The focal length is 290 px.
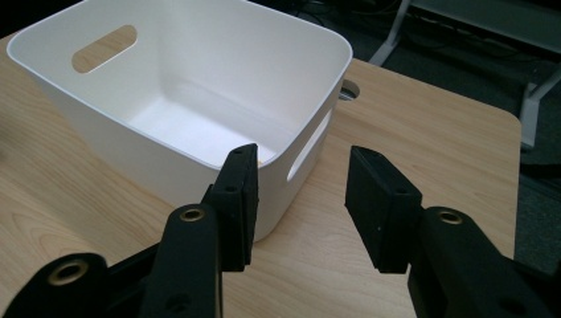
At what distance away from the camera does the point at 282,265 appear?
0.926 feet

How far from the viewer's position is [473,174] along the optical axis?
35.9cm

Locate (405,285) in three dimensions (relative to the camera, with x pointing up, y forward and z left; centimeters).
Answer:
(-12.2, 27.6, -12.1)

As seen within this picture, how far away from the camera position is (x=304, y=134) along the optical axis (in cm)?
21.0

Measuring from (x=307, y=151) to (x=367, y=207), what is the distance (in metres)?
0.179

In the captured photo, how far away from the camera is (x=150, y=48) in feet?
1.174

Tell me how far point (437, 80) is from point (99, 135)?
5.381ft

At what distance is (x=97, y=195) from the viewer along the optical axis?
319 millimetres

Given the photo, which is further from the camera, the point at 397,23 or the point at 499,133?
the point at 397,23

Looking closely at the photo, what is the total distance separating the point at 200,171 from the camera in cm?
18.3

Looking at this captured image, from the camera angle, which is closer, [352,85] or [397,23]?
[352,85]

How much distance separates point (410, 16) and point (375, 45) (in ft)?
1.487

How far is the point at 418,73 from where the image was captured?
152.1cm

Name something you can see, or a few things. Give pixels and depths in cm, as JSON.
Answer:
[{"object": "white tub", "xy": [199, 85], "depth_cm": 40.8}]

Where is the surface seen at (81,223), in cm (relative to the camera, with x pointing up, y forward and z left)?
(-6.8, 30.0, 20.9)

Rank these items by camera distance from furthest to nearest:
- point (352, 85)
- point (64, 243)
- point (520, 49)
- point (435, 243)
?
point (520, 49), point (352, 85), point (64, 243), point (435, 243)

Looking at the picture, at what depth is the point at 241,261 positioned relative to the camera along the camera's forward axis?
0.259 ft

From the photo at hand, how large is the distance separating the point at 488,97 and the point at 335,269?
1.586 meters
